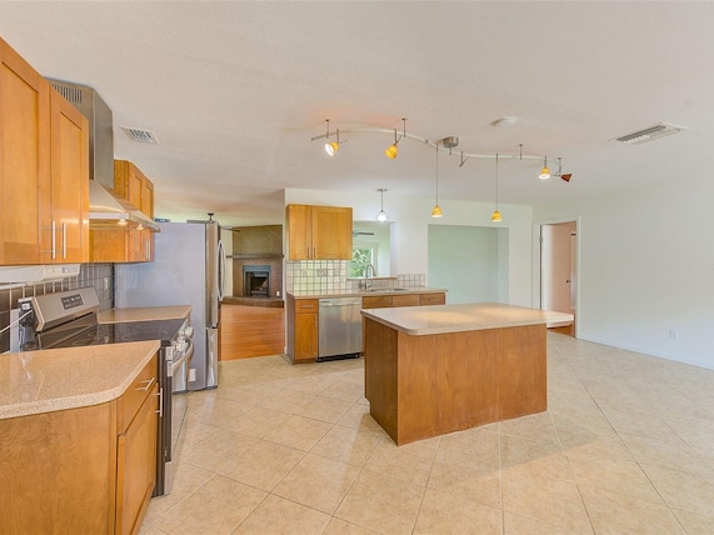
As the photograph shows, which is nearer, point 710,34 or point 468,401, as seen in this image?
point 710,34

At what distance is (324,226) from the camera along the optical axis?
4536 mm

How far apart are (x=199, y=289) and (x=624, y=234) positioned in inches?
224

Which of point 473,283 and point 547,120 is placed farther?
point 473,283

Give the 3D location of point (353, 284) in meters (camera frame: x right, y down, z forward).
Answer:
(-0.06, 0.25, 5.02)

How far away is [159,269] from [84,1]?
8.18ft

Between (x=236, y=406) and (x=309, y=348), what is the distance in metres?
1.32

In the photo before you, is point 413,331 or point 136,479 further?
point 413,331

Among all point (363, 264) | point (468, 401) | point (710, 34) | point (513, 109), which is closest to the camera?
point (710, 34)

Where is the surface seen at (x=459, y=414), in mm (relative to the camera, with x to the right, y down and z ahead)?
(792, 1137, 2593)

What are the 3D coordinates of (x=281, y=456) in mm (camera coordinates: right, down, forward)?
(-506, 1275, 2257)

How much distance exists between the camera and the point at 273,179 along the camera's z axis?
4.15m

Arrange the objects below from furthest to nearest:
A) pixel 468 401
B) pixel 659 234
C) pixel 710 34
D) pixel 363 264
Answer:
pixel 363 264 > pixel 659 234 > pixel 468 401 > pixel 710 34

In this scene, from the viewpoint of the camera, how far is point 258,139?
2.79 m

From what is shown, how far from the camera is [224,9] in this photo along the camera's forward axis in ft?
4.45

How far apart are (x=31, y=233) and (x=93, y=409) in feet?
2.41

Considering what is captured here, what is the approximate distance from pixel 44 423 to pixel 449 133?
2822 millimetres

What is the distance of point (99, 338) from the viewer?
207 cm

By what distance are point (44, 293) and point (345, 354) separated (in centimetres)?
310

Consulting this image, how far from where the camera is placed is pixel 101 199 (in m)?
1.91

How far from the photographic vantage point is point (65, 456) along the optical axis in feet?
3.98

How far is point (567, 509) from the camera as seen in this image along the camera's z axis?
70.0 inches

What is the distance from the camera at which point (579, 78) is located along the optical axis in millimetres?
1840
